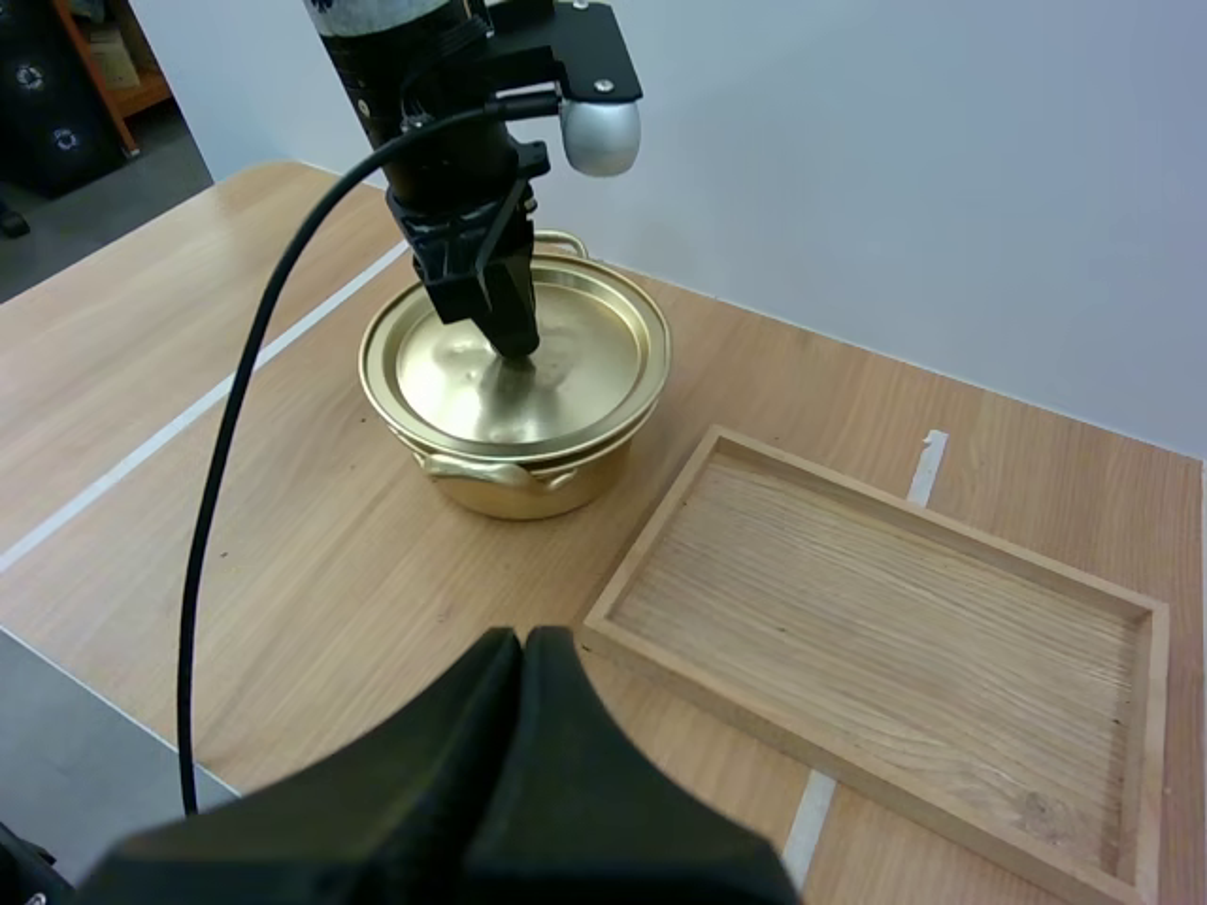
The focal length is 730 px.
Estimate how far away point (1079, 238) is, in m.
0.42
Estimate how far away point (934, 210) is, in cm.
44.8
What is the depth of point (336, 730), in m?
0.35
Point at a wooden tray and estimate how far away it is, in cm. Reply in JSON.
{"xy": [949, 670], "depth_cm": 36.7}
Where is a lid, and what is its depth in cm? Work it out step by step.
Position in the image: (459, 400)
Opposite edges: (371, 401), (667, 325)
Size in pixels = √((667 − 371)² + (401 − 325)²) = 306 px
Actual size ≈ 17.4 cm
Distance = focal length × actual size ÷ size in pixels = 730 × 17.4 ÷ 306 = 41.5 cm
